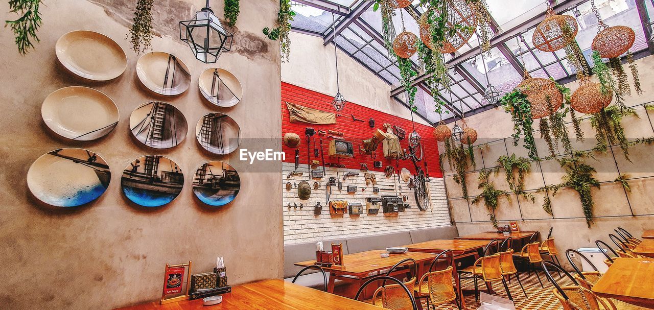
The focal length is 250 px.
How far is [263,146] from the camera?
102 inches

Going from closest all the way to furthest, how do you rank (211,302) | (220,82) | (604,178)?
(211,302) → (220,82) → (604,178)

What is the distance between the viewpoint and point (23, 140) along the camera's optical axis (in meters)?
1.58

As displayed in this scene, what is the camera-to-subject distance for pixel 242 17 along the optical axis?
273 centimetres

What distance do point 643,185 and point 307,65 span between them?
24.9ft

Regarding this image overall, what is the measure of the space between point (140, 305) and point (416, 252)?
384 cm

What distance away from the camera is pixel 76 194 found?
64.9 inches

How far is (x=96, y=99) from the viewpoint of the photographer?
6.04 ft

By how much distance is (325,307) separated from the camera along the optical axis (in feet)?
4.58

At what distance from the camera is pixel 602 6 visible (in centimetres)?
523

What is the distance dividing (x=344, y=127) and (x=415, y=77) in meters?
2.70

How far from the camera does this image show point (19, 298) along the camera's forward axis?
56.6 inches

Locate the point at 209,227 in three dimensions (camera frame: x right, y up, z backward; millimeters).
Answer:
(-979, -603, -2109)

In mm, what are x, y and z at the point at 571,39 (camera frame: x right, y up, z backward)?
(3321, 1565, -3439)

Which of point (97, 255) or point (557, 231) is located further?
point (557, 231)

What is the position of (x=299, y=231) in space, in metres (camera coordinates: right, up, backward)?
(-0.52, -1.44, -4.78)

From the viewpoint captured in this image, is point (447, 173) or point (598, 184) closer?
point (598, 184)

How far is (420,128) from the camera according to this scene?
323 inches

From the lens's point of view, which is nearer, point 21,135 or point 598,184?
point 21,135

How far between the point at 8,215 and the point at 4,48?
3.50ft

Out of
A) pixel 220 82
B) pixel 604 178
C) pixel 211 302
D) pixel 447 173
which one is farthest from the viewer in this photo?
pixel 447 173

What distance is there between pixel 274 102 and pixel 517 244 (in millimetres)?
6966

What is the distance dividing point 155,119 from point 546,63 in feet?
27.2
